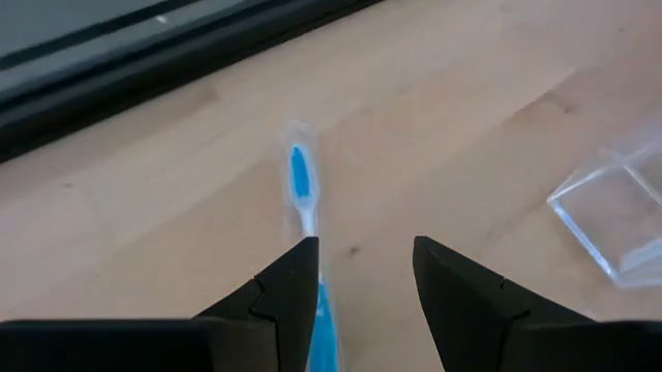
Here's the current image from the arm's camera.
How much distance separates the camera from the toothbrush at column 301, row 207?
(A) 77 millimetres
(B) 300 millimetres
(C) 152 millimetres
=> C
What is the distance between the camera and the surface at column 325, row 60?
(A) 113 millimetres
(B) 187 millimetres
(C) 309 millimetres
(D) 511 millimetres
=> B
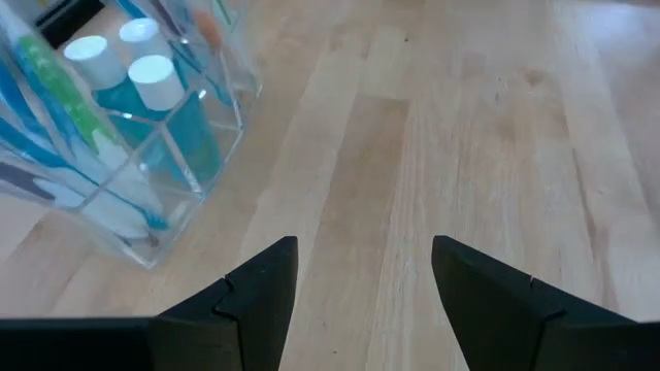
How much distance separates the camera from the surface at column 535, row 69?
(A) 616 millimetres
(B) 1166 millimetres
(C) 325 millimetres
=> C
What is the distance between the camera and the cup at column 123, row 155?
(A) 790 millimetres
(B) 374 millimetres
(C) 177 millimetres
(D) 84 millimetres
=> C
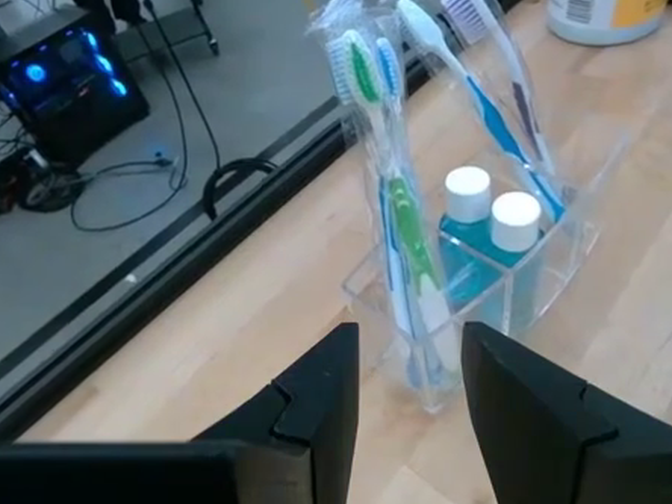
How much distance separates the camera from the cup at column 510, row 279?
(A) 432 millimetres
(B) 229 millimetres
=> B
What is the distance between the camera and the surface at column 282, row 127?
(A) 400 millimetres
(B) 689 millimetres
(C) 1186 millimetres
(D) 2040 millimetres
=> D
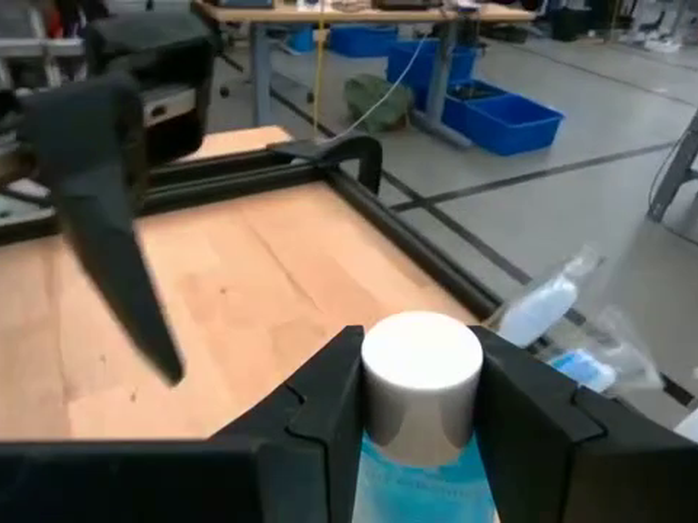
How much distance separates the camera from the white cap at column 419, row 374?
(A) 41 millimetres
(B) 21 millimetres
(C) 81 millimetres
(D) 159 millimetres
=> C
What is the distance between the camera and the surface at column 256, row 270?
(A) 427 millimetres
(B) 666 millimetres
(C) 1622 millimetres
(D) 1039 millimetres
=> A
